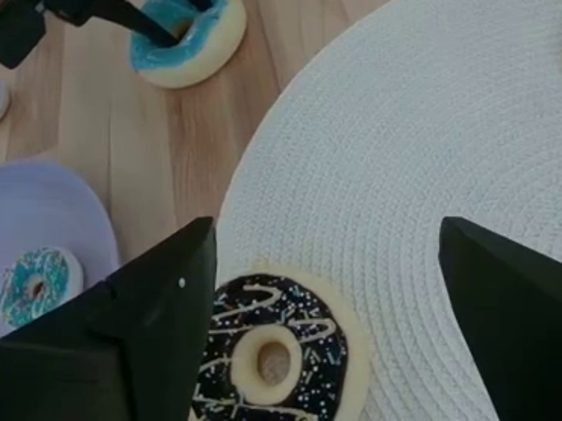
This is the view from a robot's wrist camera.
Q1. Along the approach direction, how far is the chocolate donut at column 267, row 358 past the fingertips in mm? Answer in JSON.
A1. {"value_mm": 71}

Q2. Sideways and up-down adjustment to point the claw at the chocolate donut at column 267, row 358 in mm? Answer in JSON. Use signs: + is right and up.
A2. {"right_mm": -17, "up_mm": -99}

